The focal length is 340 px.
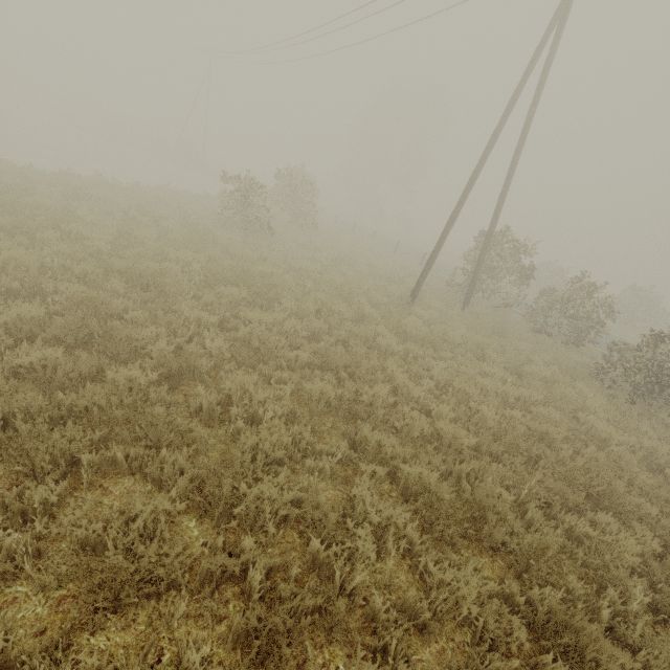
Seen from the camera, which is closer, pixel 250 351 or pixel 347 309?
pixel 250 351

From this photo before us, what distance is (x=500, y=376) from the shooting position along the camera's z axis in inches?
334

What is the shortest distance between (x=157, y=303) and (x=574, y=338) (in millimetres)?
15676

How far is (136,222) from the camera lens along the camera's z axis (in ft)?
38.8

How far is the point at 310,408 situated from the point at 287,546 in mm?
2440

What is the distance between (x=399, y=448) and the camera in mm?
4500

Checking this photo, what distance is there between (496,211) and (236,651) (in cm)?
1439

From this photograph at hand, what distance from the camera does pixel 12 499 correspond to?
9.22 ft

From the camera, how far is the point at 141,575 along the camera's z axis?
2516mm

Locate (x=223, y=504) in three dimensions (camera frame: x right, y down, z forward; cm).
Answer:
(-111, 169, 335)

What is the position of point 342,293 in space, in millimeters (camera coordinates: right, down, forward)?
(254, -1339, 10852)

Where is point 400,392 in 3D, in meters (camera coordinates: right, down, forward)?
(1.23, 1.07, 6.30)

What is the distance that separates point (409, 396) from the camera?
611 cm

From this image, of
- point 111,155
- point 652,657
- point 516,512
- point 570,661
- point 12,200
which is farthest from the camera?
point 111,155

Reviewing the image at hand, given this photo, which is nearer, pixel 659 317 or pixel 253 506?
pixel 253 506

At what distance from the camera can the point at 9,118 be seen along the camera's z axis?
34062mm

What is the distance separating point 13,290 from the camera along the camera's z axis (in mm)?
5703

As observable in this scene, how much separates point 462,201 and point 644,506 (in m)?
9.78

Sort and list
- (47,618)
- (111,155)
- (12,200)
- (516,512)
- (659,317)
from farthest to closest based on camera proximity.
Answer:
(111,155) > (659,317) > (12,200) > (516,512) > (47,618)

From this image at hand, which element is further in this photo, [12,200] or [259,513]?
[12,200]
